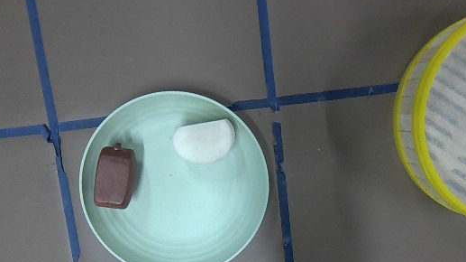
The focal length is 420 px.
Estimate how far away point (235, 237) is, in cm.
47.7
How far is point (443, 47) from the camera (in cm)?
38.9
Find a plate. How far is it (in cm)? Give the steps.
Pixel: (192, 215)
Endpoints: (79, 184), (268, 184)
Size in the image = 268 - 79 = 189 px
True size ≈ 20.3 cm
Depth = focal length × true size / size in the image = 420 × 20.3 / 189 = 45.1 cm
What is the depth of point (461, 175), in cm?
41.2
